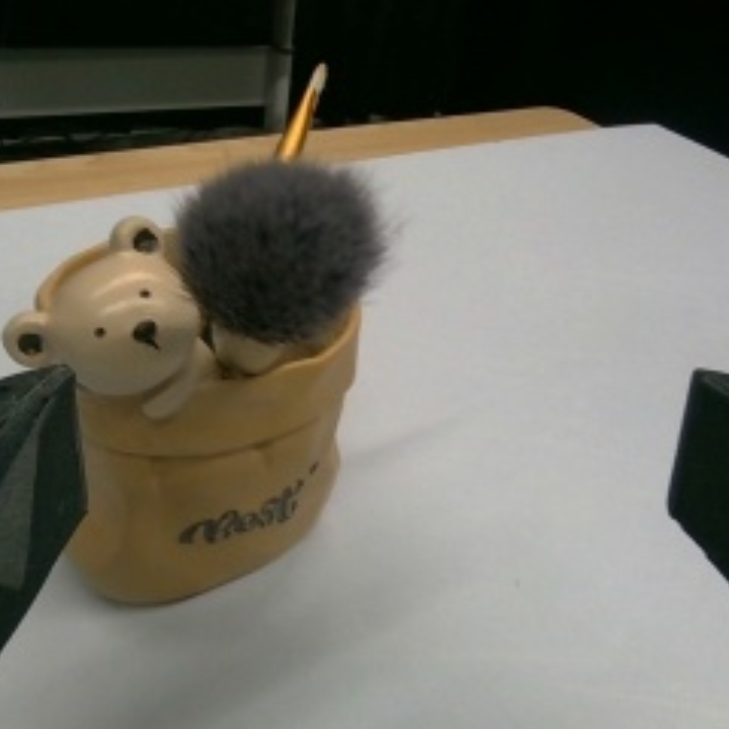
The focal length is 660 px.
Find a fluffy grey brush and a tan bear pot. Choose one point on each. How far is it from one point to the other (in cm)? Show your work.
Fluffy grey brush: pixel (277, 220), depth ≈ 7.9 cm
Tan bear pot: pixel (211, 475), depth ≈ 15.0 cm
Offset in the image plane ≈ 4.6 cm
Depth offset = 15.0 - 7.9 = 7.1 cm
Total distance = √(offset in the image plane² + depth offset²) = √(4.6² + 7.1²) = 8.5 cm
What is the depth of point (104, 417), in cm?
13.6
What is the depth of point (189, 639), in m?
0.17
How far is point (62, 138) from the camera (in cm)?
192.0
